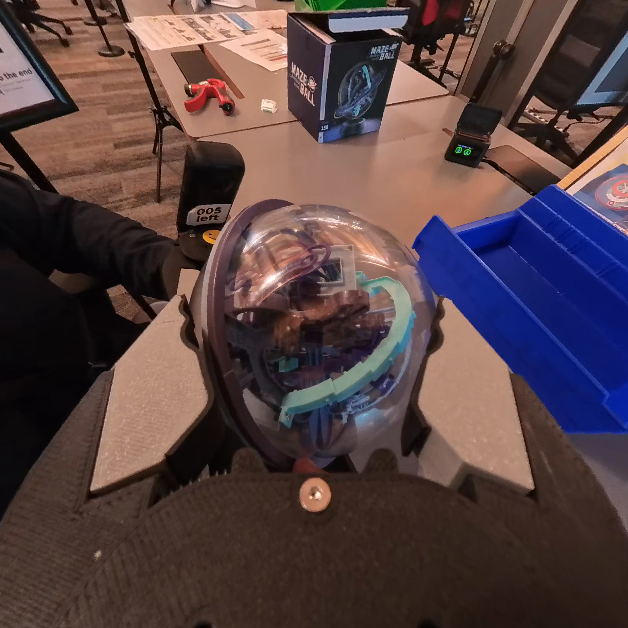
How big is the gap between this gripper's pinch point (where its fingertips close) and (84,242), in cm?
35.9

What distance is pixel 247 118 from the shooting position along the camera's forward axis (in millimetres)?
636

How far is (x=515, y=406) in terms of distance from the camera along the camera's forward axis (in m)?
0.072

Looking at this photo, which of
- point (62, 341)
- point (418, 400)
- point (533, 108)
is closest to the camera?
point (418, 400)

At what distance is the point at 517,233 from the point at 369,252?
0.444 m

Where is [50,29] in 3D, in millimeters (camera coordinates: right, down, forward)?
(-2690, -2900, 2690)

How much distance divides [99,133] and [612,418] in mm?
2889

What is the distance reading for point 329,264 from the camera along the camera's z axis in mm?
132

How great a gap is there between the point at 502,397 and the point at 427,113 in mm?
882

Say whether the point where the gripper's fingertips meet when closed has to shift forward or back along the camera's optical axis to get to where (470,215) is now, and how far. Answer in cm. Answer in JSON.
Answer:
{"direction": "forward", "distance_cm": 34.7}

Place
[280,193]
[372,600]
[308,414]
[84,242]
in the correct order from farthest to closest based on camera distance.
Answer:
[280,193] > [84,242] > [308,414] > [372,600]

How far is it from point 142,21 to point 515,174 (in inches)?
53.01

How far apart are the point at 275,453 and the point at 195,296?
0.081m

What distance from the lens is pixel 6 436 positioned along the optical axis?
22.1 centimetres

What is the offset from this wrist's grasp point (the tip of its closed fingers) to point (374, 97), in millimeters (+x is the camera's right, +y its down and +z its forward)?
(132, -457, 421)

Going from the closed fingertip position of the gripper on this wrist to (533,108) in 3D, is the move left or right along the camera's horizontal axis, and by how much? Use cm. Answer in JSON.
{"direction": "right", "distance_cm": 203.5}

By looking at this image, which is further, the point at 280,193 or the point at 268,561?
the point at 280,193

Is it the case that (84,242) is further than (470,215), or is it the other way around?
(470,215)

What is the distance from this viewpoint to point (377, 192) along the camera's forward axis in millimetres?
519

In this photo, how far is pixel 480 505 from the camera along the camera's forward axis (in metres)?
0.052

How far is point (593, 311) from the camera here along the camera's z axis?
1.240ft

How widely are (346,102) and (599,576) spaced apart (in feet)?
2.317

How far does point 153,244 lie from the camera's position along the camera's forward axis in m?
0.354

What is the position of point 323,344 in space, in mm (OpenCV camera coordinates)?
(4, 14, 126)

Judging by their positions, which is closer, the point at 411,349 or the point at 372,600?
the point at 372,600

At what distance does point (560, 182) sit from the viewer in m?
0.409

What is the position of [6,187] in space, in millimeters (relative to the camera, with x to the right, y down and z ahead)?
(-342, -141, 294)
